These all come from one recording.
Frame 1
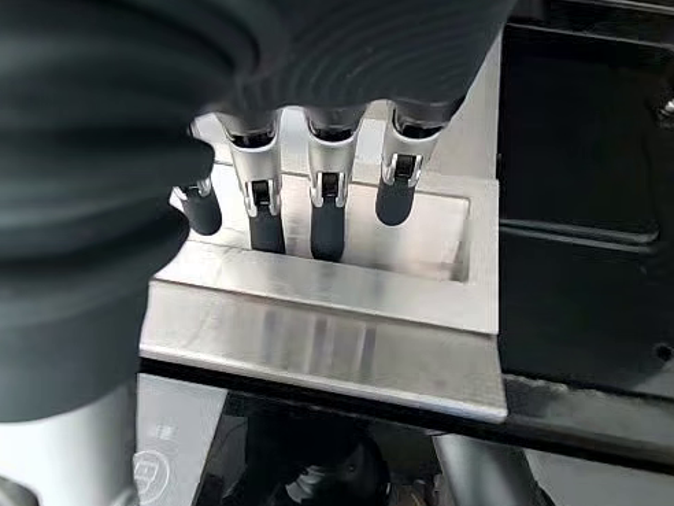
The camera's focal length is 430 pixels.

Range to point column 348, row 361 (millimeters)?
137 mm
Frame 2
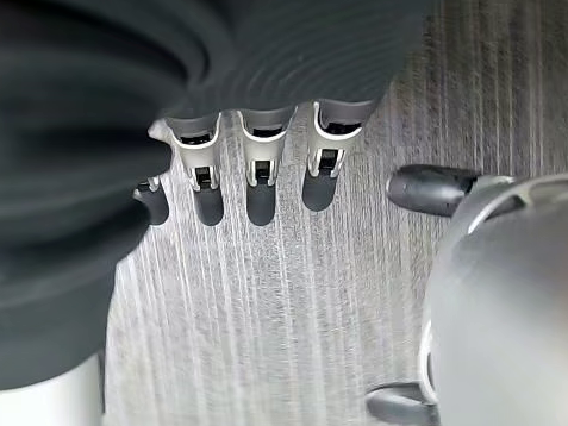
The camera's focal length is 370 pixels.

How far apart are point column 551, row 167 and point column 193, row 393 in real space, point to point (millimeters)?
753 mm
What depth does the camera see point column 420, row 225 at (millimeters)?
657 mm
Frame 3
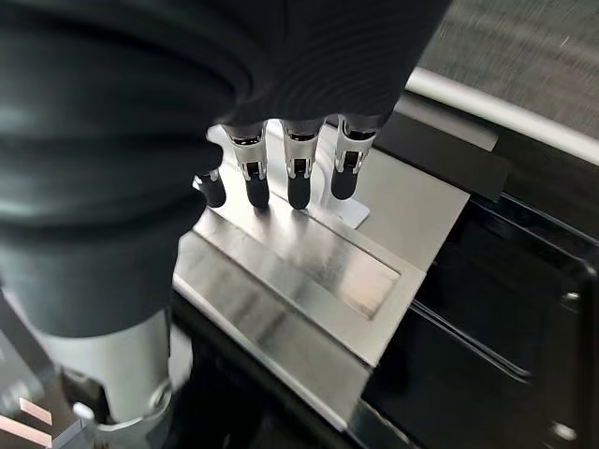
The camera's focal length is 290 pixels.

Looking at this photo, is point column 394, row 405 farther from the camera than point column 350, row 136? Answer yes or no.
yes
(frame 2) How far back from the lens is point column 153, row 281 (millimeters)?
759 mm
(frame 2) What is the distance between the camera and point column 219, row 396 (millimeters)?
754 mm
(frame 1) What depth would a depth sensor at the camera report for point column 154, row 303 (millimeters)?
144 mm
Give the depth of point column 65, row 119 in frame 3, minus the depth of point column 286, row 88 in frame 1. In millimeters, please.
-38 mm
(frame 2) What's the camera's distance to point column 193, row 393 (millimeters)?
765 mm
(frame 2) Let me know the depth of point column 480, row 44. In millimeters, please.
621 mm
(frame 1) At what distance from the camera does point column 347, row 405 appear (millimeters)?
136 mm
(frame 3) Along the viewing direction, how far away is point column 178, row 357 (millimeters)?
146 mm
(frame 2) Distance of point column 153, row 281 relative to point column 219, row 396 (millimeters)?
287 mm
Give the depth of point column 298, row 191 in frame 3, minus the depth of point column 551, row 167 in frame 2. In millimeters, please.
-460 mm
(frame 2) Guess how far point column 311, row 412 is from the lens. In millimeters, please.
720 mm
